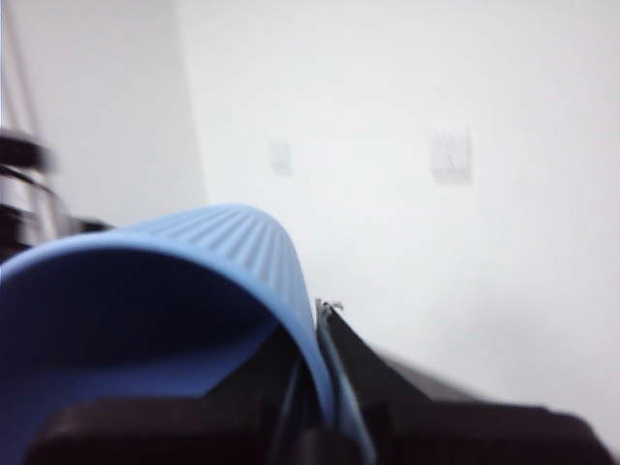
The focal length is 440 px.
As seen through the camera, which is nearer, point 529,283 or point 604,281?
point 604,281

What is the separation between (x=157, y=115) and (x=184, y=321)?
3.536ft

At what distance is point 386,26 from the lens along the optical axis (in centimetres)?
86.4

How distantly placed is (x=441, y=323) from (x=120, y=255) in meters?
0.92

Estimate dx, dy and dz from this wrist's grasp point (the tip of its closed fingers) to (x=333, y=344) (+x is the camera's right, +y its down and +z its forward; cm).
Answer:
(0.3, -0.3, -2.1)

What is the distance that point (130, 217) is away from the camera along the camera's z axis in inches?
45.30

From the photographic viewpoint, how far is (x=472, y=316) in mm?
920

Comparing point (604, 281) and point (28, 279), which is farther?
point (604, 281)

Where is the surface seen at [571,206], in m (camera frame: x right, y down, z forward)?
(0.423, -0.040, 0.733)

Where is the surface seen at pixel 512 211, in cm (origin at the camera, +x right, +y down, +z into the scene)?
(35.7, -3.5, 80.2)

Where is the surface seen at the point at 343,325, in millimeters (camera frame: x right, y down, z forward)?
(7, 25, 115)

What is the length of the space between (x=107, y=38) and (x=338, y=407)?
115.1cm

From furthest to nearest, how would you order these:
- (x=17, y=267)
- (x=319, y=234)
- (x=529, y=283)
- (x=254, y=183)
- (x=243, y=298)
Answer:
(x=254, y=183), (x=319, y=234), (x=529, y=283), (x=243, y=298), (x=17, y=267)

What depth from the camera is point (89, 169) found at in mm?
1041

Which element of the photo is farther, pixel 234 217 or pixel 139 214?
pixel 139 214

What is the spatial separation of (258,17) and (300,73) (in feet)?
0.63

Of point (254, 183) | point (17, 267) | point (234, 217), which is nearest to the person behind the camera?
point (17, 267)

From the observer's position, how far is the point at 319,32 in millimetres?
973

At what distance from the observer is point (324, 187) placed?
43.49 inches

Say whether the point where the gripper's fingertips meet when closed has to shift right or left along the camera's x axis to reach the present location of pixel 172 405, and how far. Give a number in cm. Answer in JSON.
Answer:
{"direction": "left", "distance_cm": 2.0}

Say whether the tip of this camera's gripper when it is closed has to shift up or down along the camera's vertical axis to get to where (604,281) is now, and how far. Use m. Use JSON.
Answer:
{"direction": "down", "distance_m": 0.054}

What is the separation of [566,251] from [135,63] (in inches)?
40.28

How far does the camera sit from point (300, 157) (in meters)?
1.13

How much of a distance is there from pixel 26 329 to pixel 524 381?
0.94 meters

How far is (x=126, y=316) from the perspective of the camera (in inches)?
6.20

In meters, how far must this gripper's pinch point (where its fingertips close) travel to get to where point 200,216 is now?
0.06

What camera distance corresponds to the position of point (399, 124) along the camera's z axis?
2.976 ft
